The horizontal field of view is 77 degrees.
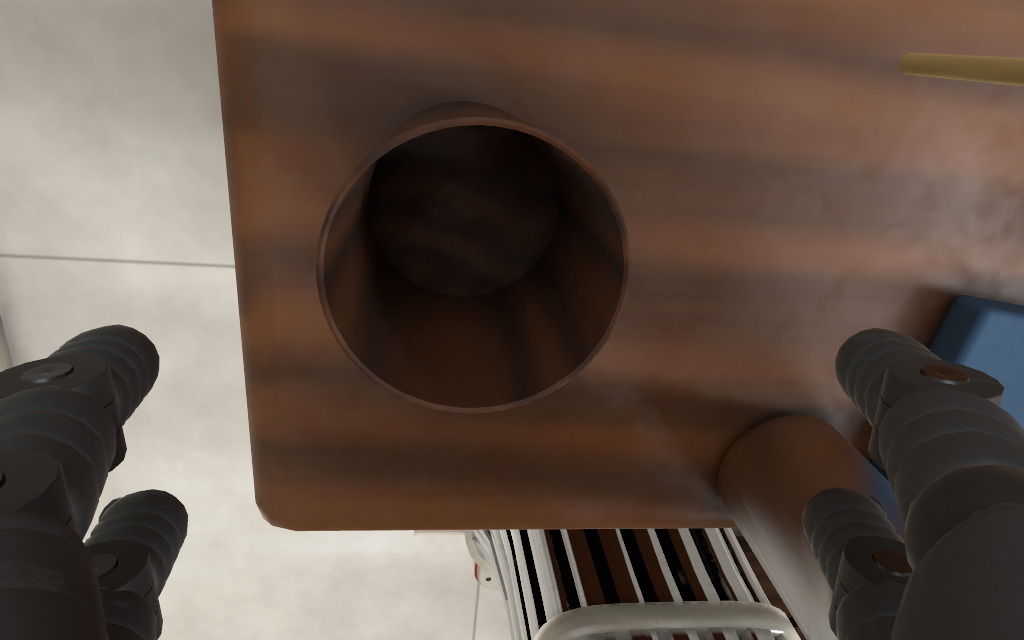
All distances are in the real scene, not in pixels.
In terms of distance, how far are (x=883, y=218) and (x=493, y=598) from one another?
129.1cm

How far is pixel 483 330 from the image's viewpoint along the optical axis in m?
0.247

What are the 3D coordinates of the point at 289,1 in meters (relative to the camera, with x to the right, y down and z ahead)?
(-0.079, -0.113, 0.230)

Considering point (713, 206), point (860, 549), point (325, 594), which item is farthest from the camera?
point (325, 594)

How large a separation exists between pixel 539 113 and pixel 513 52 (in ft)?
0.081

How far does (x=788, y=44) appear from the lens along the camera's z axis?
255 millimetres

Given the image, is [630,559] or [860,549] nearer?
[860,549]

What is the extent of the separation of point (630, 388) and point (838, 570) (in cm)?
19.3

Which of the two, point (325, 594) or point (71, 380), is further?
point (325, 594)

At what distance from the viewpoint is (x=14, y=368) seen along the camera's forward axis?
0.332 feet

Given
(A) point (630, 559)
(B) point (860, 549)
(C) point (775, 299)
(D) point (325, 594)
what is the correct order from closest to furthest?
(B) point (860, 549), (C) point (775, 299), (A) point (630, 559), (D) point (325, 594)

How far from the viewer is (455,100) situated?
0.250 m

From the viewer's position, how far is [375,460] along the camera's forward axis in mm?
314

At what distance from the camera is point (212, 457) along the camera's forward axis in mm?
1168

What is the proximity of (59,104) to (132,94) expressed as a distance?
10.1 centimetres

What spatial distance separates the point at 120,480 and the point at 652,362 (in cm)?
118.7

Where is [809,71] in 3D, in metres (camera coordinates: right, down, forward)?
(0.120, -0.100, 0.260)

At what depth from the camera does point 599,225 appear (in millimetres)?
207

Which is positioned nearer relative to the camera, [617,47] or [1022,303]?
[617,47]

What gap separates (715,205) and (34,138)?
1.022m

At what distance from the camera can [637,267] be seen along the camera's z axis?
0.943ft

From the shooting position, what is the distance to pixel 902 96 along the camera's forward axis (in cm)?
26.9

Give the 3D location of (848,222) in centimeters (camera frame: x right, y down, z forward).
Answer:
(15.1, -4.4, 29.0)
